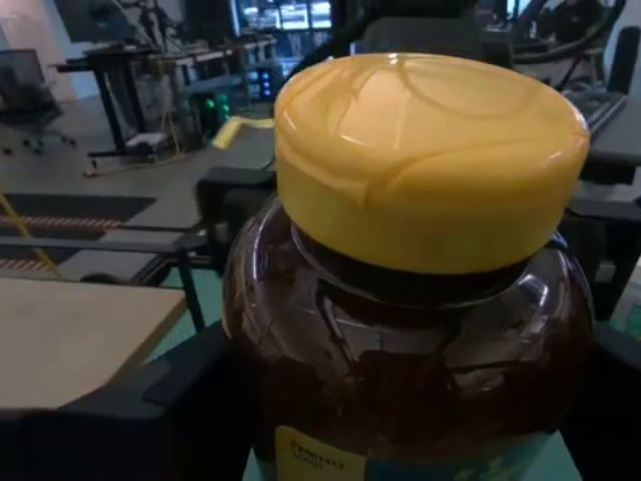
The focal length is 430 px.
Tell me the distance from the viewpoint to pixel x=286, y=318.
Answer:
The depth is 0.07 m.
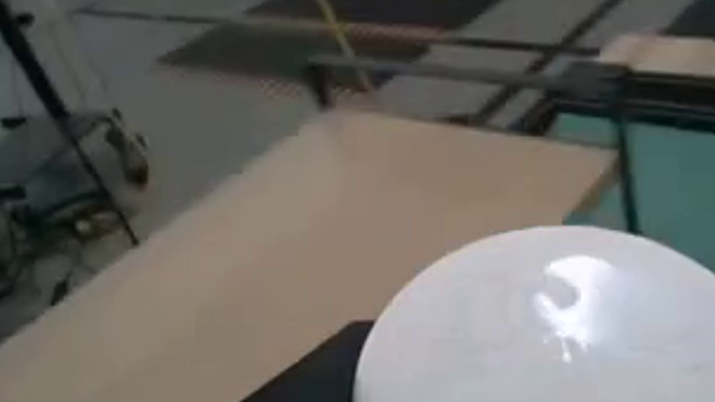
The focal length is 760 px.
Tell me the distance from the viewpoint to pixel x=339, y=144.
Answer:
The depth is 0.43 m.
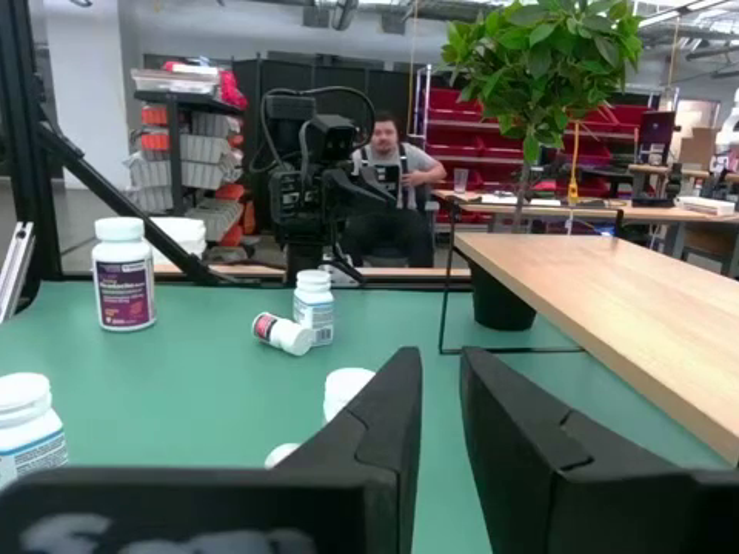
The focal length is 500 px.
Tell me the distance from the viewpoint to pixel x=668, y=234.
Answer:
The depth is 3.04 m.
